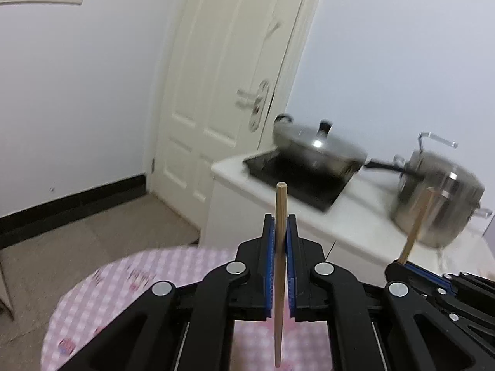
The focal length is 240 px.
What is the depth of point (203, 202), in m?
1.43
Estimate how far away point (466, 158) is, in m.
0.75
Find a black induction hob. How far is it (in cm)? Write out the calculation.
Pixel: (313, 189)
Opposite edges: (247, 158), (337, 197)
Apparent size = sqrt((337 - 247)^2 + (197 - 158)^2) = 98 px
Real size ≈ 28.0 cm
Distance from the camera = focal length * real size / apparent size = 240 * 28.0 / 98 = 68.6 cm
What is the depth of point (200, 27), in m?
1.20
